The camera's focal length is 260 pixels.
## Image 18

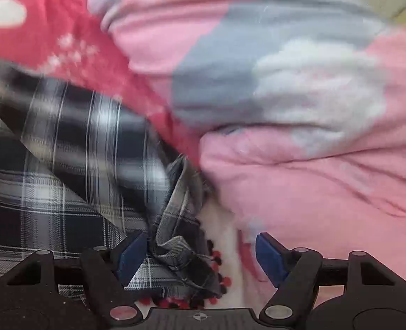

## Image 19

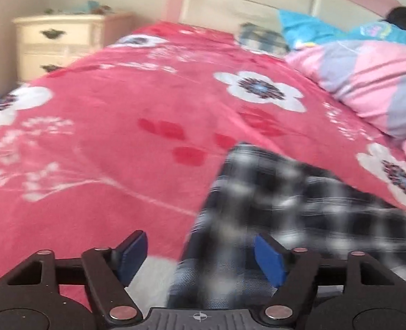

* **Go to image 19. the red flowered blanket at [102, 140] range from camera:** 32.1 centimeters.
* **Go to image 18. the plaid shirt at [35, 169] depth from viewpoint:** 16.6 centimeters.
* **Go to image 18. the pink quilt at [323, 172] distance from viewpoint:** 22.8 centimeters.
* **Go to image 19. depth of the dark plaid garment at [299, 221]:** 25.1 centimeters.
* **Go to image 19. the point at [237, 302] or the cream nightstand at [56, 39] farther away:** The cream nightstand at [56, 39].
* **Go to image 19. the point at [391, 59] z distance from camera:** 48.2 centimeters.
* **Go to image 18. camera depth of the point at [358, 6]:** 20.4 centimeters.
